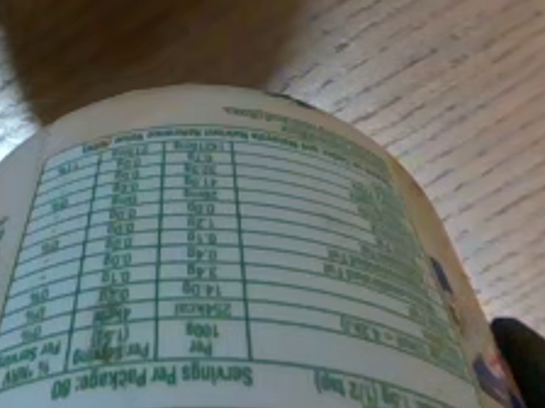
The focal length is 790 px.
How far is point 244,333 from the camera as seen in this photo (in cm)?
6.5

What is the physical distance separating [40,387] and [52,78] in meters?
0.076

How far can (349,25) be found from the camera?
0.132m

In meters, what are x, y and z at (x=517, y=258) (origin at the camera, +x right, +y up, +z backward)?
(0.049, -0.010, -0.169)

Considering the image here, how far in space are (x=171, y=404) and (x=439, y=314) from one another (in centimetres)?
3.1

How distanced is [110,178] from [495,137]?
0.091 meters

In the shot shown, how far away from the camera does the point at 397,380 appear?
0.068 meters

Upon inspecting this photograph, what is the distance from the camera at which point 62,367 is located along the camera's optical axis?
0.063 metres

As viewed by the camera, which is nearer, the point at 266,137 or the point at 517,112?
the point at 266,137

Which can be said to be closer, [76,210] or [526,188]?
[76,210]

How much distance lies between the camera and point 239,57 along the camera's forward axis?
5.16 inches

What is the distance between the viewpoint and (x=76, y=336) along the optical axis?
65 mm

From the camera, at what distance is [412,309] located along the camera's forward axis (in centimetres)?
7.6

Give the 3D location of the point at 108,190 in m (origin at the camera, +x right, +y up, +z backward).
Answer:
(-0.017, 0.001, -0.079)

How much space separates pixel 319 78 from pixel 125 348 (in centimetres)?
8.3

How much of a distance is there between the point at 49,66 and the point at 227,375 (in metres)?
0.080

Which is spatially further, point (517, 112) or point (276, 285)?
point (517, 112)

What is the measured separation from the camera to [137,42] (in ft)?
0.413

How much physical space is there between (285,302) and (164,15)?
7.0 centimetres

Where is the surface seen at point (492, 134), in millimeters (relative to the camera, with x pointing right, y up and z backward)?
(40, 13, -151)

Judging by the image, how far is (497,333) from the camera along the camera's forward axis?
3.57 inches
